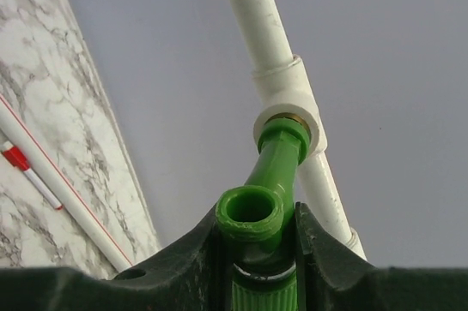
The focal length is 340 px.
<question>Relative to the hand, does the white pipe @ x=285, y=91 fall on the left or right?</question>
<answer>Right, that's it.</answer>
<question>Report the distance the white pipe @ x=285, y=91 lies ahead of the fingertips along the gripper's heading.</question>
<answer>Still 7.9 cm.</answer>
